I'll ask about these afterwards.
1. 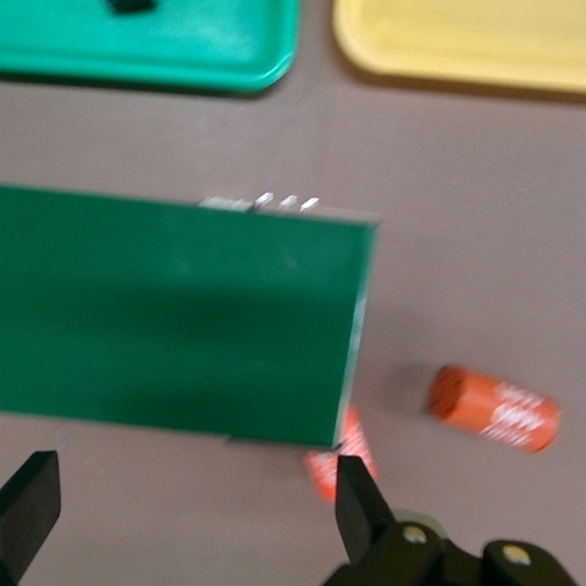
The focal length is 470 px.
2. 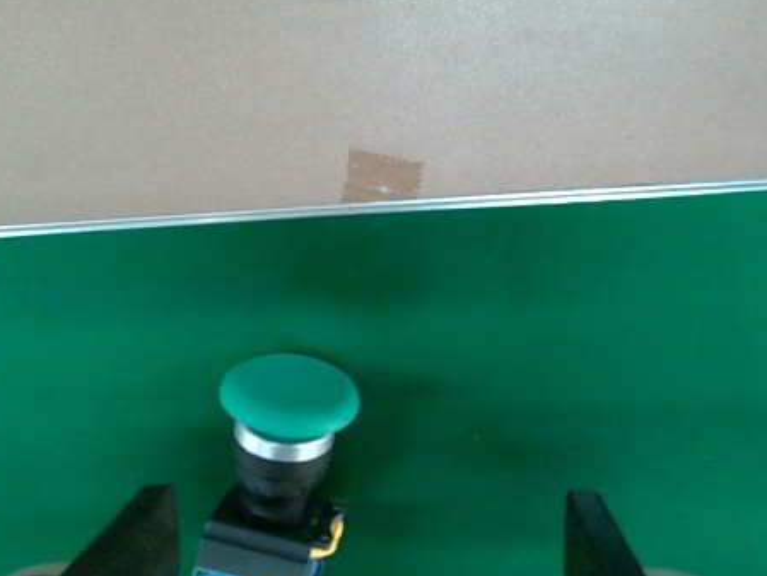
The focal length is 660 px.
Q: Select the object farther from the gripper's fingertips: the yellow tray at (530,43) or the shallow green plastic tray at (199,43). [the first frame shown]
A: yellow tray
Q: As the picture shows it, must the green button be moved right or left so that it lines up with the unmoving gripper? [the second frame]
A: right
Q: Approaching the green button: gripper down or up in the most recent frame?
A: up
